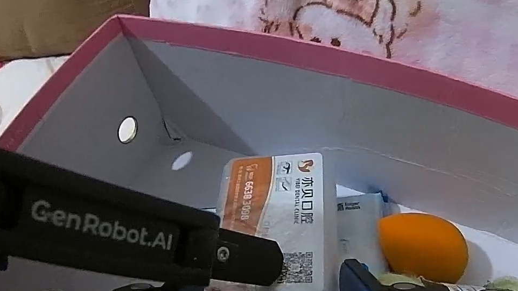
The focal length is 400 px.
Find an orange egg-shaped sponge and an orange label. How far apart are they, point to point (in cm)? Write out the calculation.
Orange egg-shaped sponge: pixel (427, 247), depth: about 18.6 cm
Orange label: pixel (250, 181), depth: about 20.2 cm
Offset in the image plane: about 9.3 cm
Depth offset = 20.2 - 18.6 = 1.6 cm
Distance = sqrt(offset in the image plane^2 + depth offset^2) = sqrt(9.3^2 + 1.6^2) = 9.4 cm
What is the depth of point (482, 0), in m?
0.166
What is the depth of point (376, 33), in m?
0.206
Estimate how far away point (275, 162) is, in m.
0.207
